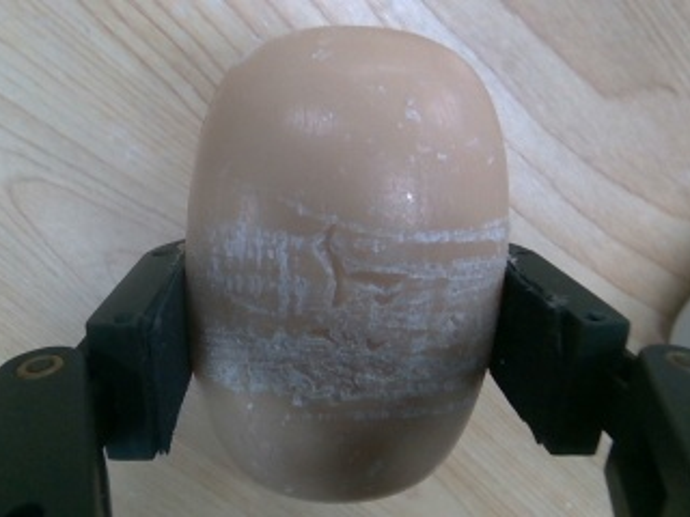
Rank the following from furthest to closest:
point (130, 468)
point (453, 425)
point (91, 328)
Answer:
point (130, 468), point (453, 425), point (91, 328)

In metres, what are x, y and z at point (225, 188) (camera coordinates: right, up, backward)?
(-0.018, 0.011, -0.070)

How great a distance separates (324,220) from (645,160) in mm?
105

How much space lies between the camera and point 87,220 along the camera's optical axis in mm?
119

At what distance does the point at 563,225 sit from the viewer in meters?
0.133

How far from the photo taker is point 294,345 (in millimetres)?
72

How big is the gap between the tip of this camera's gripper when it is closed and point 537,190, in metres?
0.059

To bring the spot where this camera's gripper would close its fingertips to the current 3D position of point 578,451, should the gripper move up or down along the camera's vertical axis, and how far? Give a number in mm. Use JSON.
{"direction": "down", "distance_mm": 25}

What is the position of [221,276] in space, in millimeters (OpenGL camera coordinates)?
(-20, -3, -73)

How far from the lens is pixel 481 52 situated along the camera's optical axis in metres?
0.116

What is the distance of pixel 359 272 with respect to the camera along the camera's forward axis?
0.225 ft

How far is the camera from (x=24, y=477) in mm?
46

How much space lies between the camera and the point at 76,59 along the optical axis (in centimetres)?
10.7

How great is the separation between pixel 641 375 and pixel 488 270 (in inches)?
1.00

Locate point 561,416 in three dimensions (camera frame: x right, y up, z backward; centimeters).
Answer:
(3.4, -2.5, -7.6)

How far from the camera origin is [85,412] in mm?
55

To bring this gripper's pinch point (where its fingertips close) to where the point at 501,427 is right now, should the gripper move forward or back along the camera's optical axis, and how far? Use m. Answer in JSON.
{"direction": "forward", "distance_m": 0.041}

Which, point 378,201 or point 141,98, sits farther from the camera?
point 141,98

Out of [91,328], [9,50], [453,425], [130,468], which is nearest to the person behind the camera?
[91,328]

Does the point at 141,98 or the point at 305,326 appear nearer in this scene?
the point at 305,326

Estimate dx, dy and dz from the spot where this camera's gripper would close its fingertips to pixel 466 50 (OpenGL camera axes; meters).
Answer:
(0.029, 0.057, -0.002)

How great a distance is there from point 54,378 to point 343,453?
46mm

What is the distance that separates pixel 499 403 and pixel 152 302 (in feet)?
0.391

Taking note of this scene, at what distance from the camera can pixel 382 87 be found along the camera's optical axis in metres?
0.066

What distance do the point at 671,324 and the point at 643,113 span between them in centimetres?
6.5

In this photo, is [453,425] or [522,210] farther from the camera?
[522,210]

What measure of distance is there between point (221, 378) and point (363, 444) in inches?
1.04
